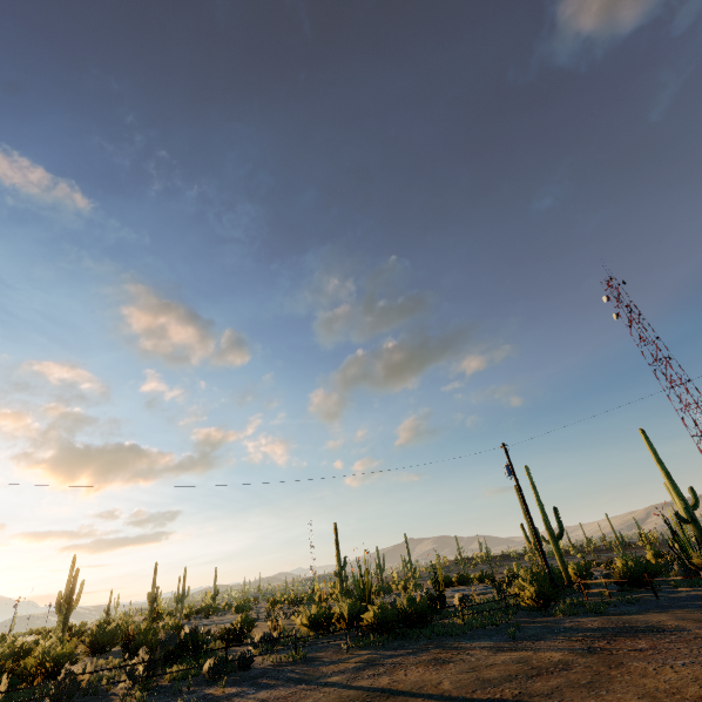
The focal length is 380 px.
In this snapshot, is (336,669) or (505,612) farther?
(505,612)

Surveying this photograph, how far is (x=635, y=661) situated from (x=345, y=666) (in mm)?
8630

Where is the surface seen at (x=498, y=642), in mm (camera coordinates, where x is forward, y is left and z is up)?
(12756, -5072, -10045)

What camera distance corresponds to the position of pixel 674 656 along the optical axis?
8.25 m

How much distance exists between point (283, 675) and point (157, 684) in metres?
5.00

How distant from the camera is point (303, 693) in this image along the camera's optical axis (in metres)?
10.0

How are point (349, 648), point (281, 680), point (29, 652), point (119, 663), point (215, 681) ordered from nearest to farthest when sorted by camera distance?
point (281, 680)
point (215, 681)
point (349, 648)
point (119, 663)
point (29, 652)

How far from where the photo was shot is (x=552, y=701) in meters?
6.82

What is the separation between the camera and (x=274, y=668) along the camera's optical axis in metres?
14.1

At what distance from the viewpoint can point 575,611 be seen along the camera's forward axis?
15953 mm

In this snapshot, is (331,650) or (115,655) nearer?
(331,650)

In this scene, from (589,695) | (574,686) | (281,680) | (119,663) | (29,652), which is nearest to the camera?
(589,695)

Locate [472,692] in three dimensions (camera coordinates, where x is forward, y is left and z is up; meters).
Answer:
(8.11, -2.66, -7.46)

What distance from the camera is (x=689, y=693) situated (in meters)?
6.17

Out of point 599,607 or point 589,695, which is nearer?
point 589,695

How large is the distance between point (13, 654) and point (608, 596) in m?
36.6

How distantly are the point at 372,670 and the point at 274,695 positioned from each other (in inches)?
119

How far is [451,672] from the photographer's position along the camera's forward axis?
9.93 m

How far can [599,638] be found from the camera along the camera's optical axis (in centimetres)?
1135

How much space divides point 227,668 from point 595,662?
1271 cm

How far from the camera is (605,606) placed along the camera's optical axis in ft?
56.7

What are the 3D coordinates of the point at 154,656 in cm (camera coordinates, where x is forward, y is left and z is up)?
(1411, 729, -1145)

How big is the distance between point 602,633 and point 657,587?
1401 centimetres
